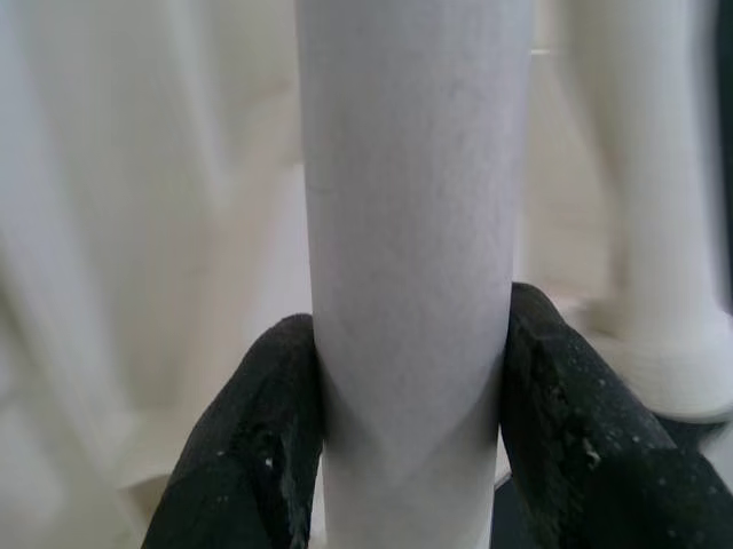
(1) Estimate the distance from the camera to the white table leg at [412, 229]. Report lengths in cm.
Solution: 6 cm
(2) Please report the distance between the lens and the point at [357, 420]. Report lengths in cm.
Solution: 8 cm
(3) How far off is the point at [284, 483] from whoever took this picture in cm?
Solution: 6 cm
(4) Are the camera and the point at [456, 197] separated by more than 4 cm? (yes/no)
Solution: Yes
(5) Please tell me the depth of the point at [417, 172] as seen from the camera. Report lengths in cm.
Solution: 6 cm
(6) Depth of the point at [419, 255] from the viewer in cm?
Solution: 6 cm
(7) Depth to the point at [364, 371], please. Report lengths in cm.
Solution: 7 cm
